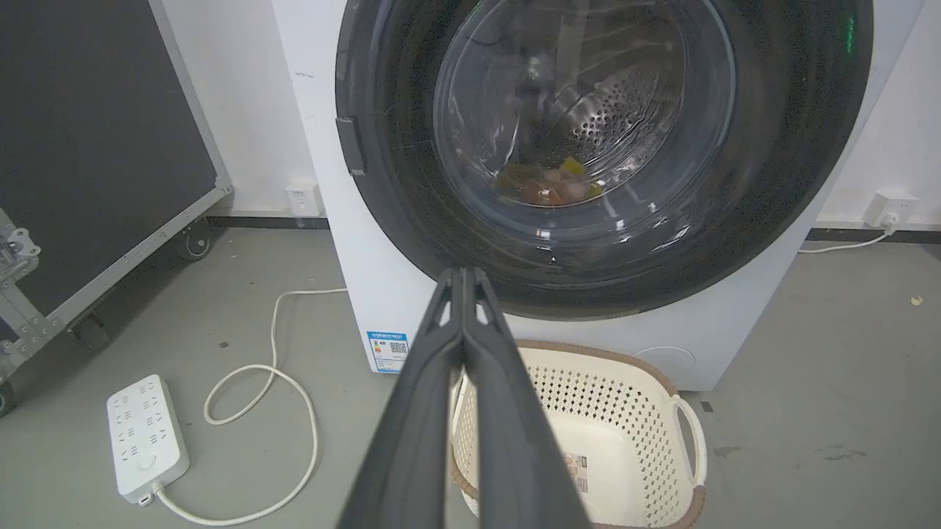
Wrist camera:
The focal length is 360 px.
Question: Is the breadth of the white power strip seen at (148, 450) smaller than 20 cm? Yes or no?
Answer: yes

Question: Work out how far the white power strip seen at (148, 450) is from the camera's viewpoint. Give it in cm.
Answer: 56.9 cm

